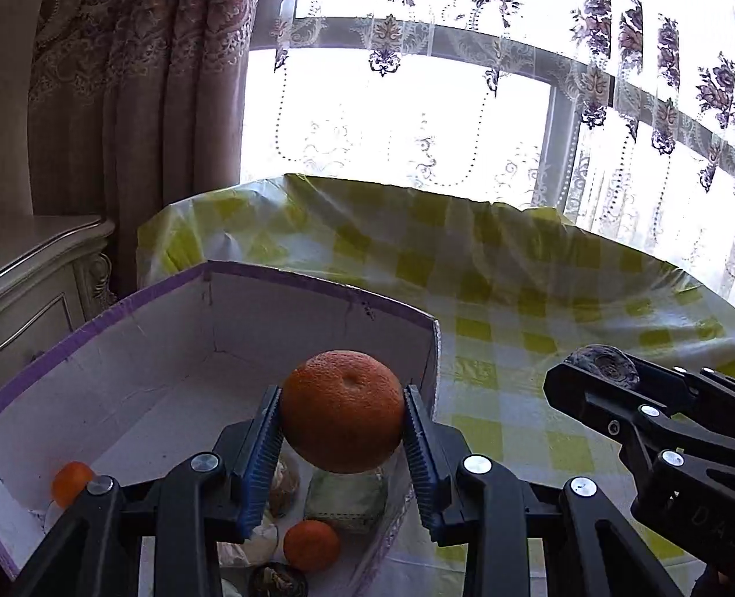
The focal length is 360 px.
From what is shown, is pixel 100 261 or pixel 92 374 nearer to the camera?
pixel 92 374

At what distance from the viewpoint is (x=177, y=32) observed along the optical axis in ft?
1.234

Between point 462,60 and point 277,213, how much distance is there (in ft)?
1.442

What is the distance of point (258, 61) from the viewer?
0.577 metres

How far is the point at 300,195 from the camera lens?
58.7 cm

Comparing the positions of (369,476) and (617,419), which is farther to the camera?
(369,476)

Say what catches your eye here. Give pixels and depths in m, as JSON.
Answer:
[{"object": "dark round fruit", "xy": [279, 587], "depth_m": 0.163}, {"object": "open purple box", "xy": [239, 277], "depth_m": 0.348}]

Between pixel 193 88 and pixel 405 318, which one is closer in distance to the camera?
pixel 405 318

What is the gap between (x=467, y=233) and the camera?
59.5cm

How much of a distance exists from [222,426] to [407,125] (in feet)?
1.871

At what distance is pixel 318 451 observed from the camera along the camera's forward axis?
98mm

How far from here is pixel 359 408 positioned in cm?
10.0

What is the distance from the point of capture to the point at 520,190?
2.300 feet

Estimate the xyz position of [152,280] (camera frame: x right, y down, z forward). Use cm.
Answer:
(-19.9, -1.8, 29.1)

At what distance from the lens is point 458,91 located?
0.562m

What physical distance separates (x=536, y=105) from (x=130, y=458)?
875 mm

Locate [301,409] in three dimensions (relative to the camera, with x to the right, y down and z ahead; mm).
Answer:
(-19, 32, 99)

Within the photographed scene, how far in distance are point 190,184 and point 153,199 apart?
0.231 feet
